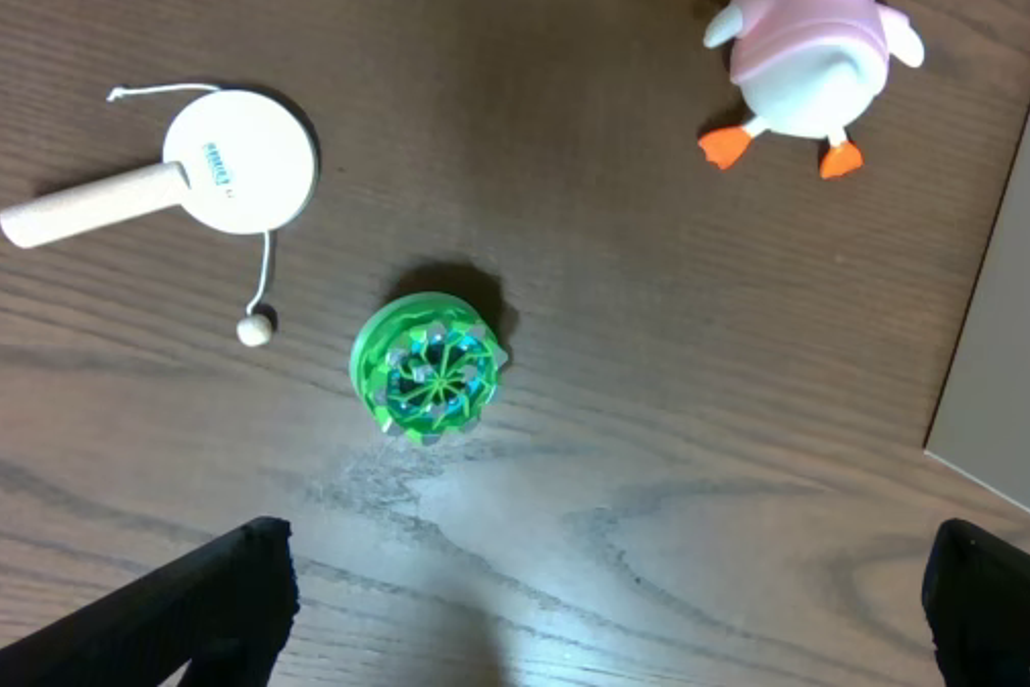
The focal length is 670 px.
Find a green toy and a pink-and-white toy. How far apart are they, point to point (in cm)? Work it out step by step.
Green toy: pixel (429, 357), depth ~ 22.9 cm
Pink-and-white toy: pixel (814, 33), depth ~ 21.6 cm
Offset across the image ~ 16.7 cm
Depth offset = 22.9 - 21.6 = 1.3 cm
Total distance = sqrt(offset across the image**2 + depth offset**2) = sqrt(16.7**2 + 1.3**2) = 16.8 cm
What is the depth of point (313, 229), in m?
0.250
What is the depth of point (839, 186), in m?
0.272
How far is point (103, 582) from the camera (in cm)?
25.9
